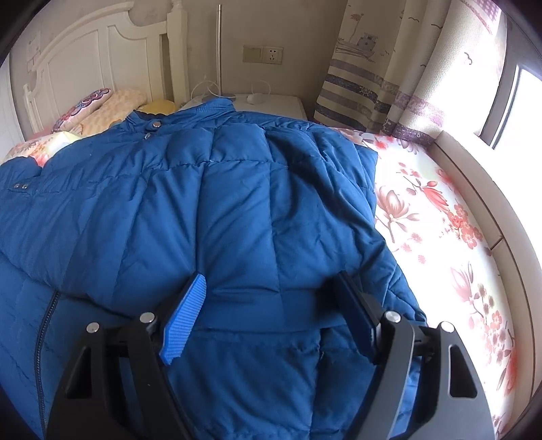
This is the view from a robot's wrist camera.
Prompt: How far does the camera sit from the floral bed sheet seen at (440, 230), in metres? Answer in a sentence.
Response: The depth of the floral bed sheet seen at (440, 230) is 0.186 m.

Prompt: depth of the large blue quilted jacket seen at (237, 210)
Use metres. Answer in a sentence.
Response: The large blue quilted jacket seen at (237, 210) lies at roughly 0.140 m from the camera.

Prompt: How far from the white bedside table seen at (271, 102) is the floral bed sheet seen at (440, 230), in metres? Answer in a sentence.
Response: The straight-line distance between the floral bed sheet seen at (440, 230) and the white bedside table seen at (271, 102) is 0.806 m.

Prompt: Please tell me whether the spot at pixel (404, 144) or the spot at pixel (376, 181) is farther from the camera. Answer in a sentence.
Response: Between the spot at pixel (376, 181) and the spot at pixel (404, 144), the one that lies farther from the camera is the spot at pixel (404, 144).

Prompt: Q: distance between the large blue quilted jacket seen at (237, 210) and the spot at pixel (219, 82), in metres? Answer in a sentence.
Response: The distance separating the large blue quilted jacket seen at (237, 210) and the spot at pixel (219, 82) is roughly 0.927 m.

Prompt: So how much further back is the white bedside table seen at (271, 102) than the spot at pixel (411, 302), then, in metres? Answer in a sentence.
Response: Measured from the camera, the white bedside table seen at (271, 102) sits behind the spot at pixel (411, 302) by 0.673 m.

Prompt: What is the distance between the spot at pixel (345, 182) and the spot at pixel (404, 144), measured point to point, in metres? Answer in a sentence.
Response: A straight line from the spot at pixel (345, 182) to the spot at pixel (404, 144) would be 0.251 m long.

